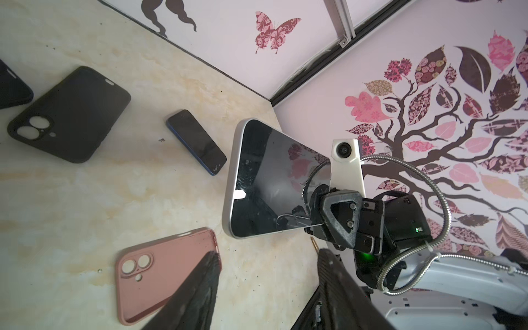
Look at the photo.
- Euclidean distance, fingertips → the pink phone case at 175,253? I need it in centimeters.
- Roughly 25.2 centimeters.
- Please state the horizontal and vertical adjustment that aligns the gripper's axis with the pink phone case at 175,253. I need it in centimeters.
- Left: 14.0 centimeters, down: 16.3 centimeters.
